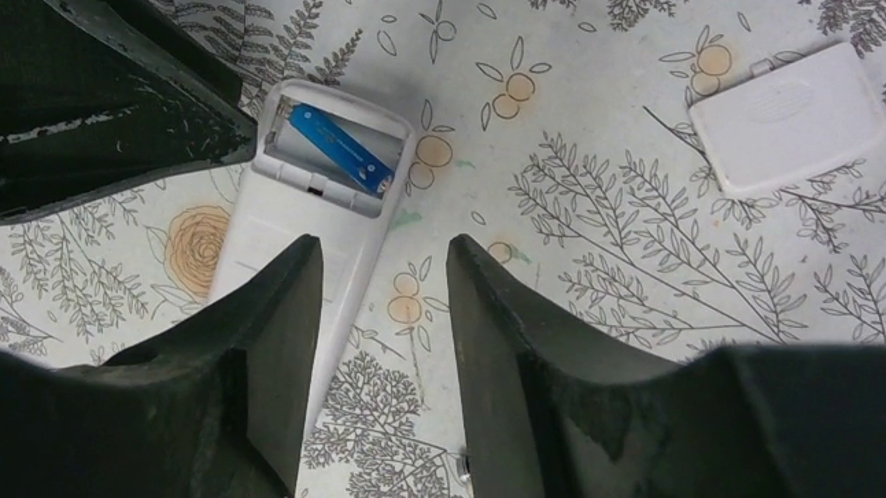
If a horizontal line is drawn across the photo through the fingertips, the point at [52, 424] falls below it.
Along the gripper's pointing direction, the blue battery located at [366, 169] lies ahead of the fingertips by 1.9 inches.
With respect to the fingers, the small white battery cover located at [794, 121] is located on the right.
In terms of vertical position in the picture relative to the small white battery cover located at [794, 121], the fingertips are further down.
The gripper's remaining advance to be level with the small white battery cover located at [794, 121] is 1.8 inches.
